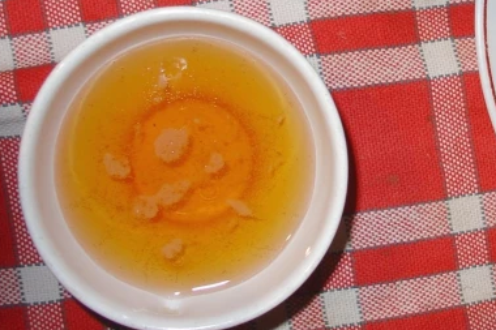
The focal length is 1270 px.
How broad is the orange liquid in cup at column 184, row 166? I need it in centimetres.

9.1 cm

